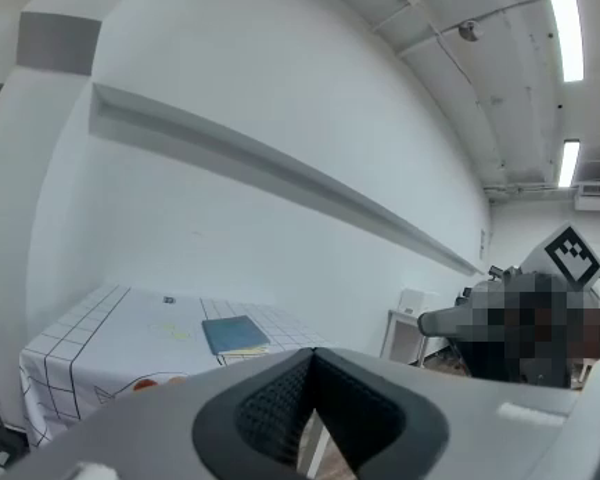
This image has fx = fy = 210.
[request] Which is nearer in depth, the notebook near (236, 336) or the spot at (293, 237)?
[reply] The notebook near (236, 336).
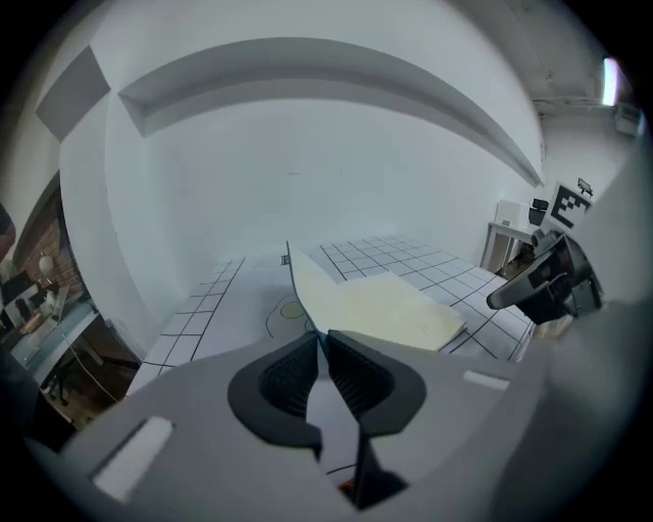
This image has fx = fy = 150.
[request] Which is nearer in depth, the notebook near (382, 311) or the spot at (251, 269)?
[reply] The notebook near (382, 311).
